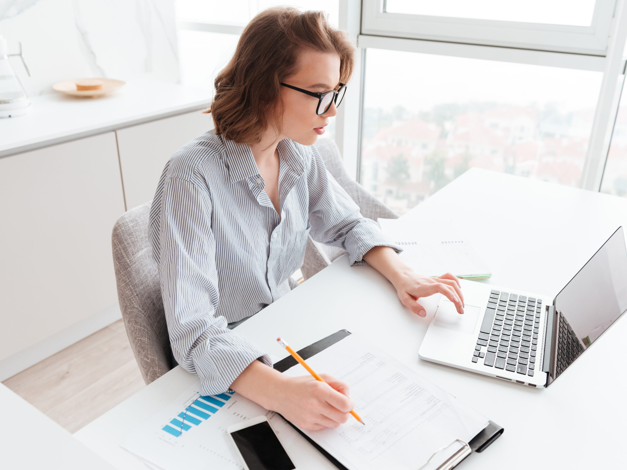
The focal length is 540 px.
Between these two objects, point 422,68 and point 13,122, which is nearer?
point 13,122

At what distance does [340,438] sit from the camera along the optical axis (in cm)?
82

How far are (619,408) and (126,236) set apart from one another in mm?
1012

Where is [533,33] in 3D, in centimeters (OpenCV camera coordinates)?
(91, -83, 221)

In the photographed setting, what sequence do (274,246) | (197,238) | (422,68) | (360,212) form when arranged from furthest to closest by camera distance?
(422,68) > (360,212) > (274,246) > (197,238)

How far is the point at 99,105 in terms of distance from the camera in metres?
2.29

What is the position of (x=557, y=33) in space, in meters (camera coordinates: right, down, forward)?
(0.99, -0.82, 2.16)

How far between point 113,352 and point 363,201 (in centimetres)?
127

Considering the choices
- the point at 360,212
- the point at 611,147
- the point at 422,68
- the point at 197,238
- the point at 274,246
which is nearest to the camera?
the point at 197,238

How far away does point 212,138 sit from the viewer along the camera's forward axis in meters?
1.20

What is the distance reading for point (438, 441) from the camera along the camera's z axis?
0.81m

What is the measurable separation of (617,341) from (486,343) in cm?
29

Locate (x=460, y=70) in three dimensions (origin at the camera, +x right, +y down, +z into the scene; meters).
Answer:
(0.69, -0.78, 2.51)

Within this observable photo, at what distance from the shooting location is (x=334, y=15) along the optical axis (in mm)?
2661

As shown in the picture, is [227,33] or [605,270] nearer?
[605,270]

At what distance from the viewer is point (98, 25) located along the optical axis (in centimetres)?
249

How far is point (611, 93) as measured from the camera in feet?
6.79

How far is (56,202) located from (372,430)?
1.66m

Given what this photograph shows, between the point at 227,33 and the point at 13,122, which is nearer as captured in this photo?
the point at 13,122

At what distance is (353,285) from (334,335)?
0.22m

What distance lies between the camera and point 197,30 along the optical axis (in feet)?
9.60

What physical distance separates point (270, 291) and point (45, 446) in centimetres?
77

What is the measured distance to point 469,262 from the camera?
1356 mm
